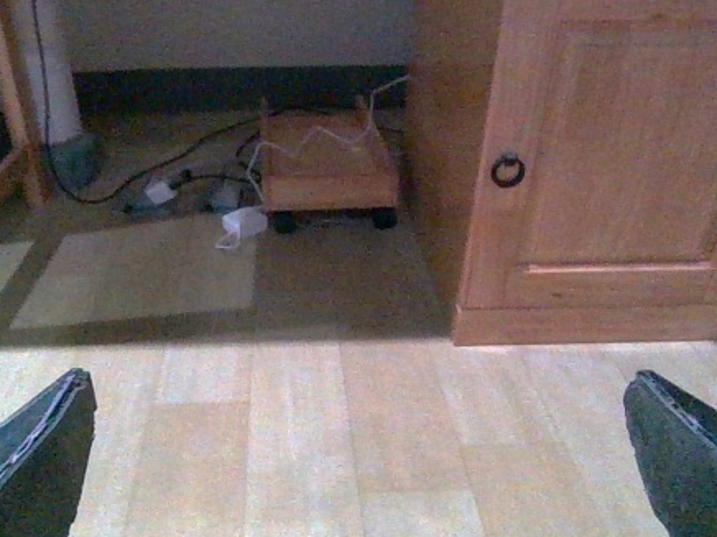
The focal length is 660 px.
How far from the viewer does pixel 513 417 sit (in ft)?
2.843

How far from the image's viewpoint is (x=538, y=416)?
872 mm

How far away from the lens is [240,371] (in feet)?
2.994

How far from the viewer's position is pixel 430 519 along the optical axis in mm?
733

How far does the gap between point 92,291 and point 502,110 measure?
695 mm

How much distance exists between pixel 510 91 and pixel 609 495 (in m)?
0.483

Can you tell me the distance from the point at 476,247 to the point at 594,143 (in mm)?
199

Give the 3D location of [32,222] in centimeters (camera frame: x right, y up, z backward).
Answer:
(-63.4, 8.9, -121.8)

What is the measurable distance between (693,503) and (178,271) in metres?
1.078

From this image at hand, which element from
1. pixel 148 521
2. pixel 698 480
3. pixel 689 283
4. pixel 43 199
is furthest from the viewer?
pixel 43 199

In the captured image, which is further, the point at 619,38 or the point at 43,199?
the point at 43,199

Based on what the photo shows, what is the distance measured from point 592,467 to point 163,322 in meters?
0.625

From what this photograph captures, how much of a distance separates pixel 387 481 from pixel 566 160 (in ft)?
1.502

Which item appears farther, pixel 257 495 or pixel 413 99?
pixel 413 99

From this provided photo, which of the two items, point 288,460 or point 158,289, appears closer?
point 288,460

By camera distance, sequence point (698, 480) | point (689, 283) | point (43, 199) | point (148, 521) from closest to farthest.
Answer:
1. point (698, 480)
2. point (148, 521)
3. point (689, 283)
4. point (43, 199)

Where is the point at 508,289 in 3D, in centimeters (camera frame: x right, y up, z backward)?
(21.3, -3.0, -95.8)

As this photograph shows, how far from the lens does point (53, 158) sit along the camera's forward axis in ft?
4.346

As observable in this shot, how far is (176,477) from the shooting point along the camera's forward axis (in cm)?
75.8

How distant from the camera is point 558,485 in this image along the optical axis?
0.782m

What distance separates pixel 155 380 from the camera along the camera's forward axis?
2.910 feet

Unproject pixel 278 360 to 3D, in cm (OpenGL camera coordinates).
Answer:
(-11.5, -13.2, -93.6)

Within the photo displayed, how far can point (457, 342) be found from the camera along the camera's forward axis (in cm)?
99.4
